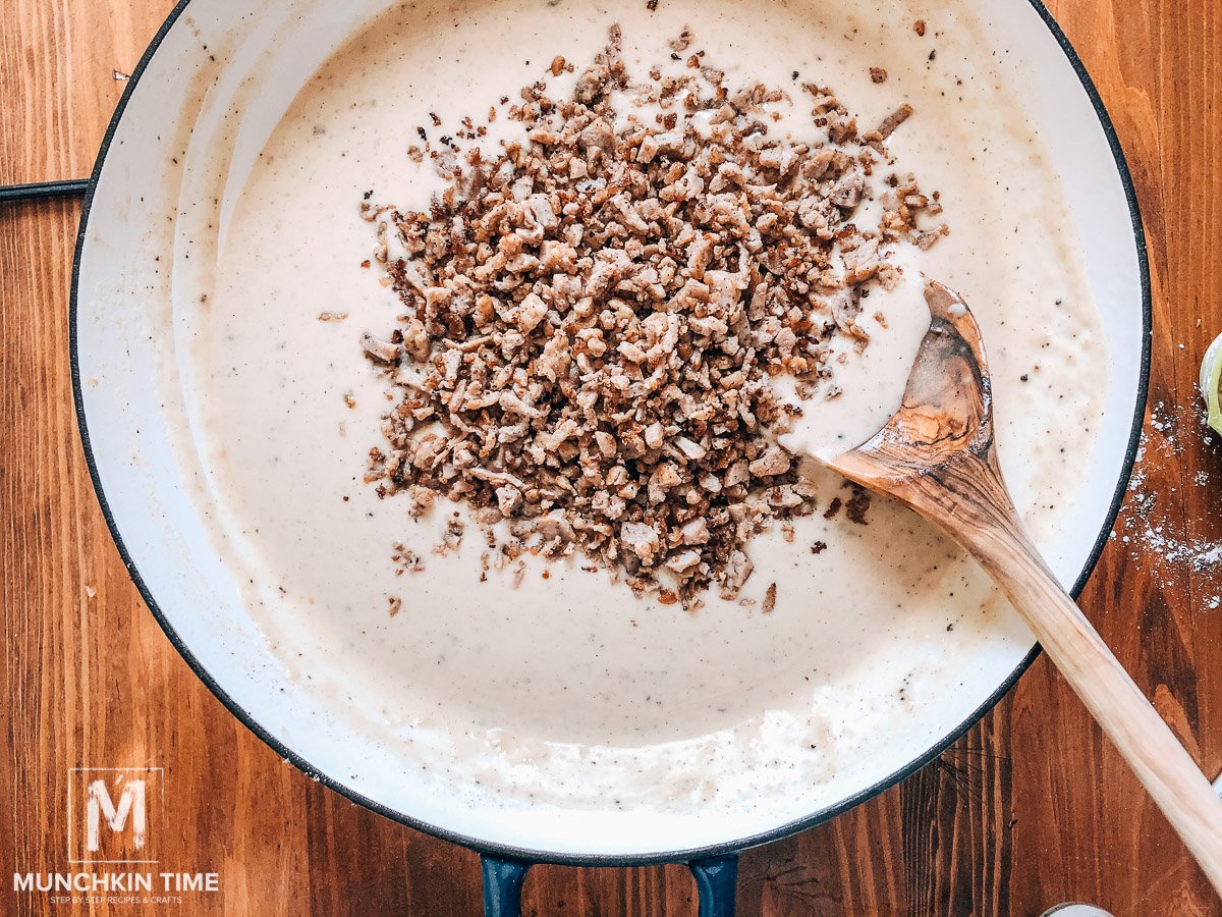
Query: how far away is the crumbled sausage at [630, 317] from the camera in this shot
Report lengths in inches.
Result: It's roughly 12.4 in from the lens.
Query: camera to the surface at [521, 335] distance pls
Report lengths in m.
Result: 0.317 m from the camera.
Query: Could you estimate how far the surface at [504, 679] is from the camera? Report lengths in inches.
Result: The camera is 13.3 in from the surface at [504, 679].
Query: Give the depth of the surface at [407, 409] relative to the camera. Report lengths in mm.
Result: About 326 mm from the camera.
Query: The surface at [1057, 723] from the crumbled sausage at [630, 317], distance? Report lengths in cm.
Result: Just about 16.7 cm.
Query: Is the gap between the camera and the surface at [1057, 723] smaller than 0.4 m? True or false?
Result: true
